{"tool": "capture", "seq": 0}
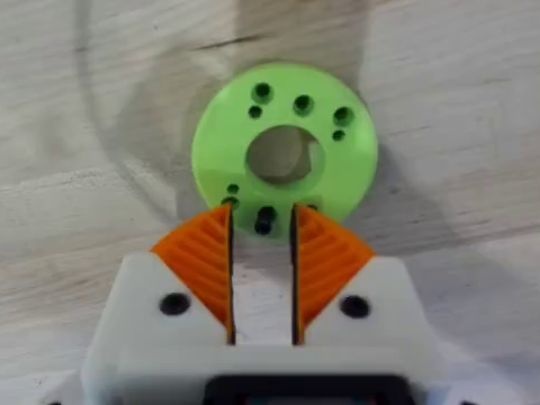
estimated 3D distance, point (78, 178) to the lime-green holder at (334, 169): 13.7 cm
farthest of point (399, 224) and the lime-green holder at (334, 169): point (399, 224)
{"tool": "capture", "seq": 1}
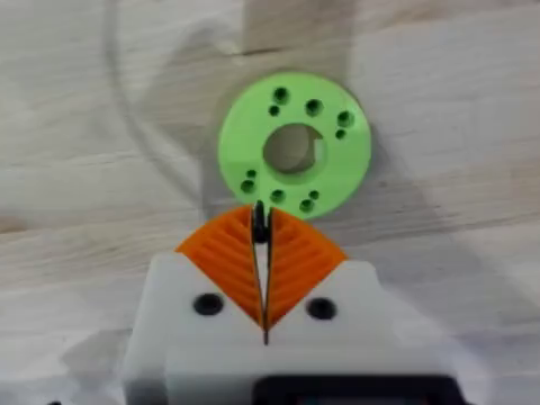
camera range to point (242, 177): 24.4 cm
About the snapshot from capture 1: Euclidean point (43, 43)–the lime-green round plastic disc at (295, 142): 15.5 cm
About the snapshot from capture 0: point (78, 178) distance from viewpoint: 21.9 cm
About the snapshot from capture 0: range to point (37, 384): 28.6 cm
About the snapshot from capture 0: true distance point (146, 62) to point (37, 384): 24.0 cm
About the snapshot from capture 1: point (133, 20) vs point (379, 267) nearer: point (133, 20)
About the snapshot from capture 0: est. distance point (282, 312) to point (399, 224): 9.0 cm
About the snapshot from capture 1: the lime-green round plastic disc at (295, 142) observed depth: 25.5 cm
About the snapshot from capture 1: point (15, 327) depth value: 31.7 cm
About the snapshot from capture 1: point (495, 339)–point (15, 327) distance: 37.9 cm
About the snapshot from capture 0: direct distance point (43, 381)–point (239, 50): 26.2 cm
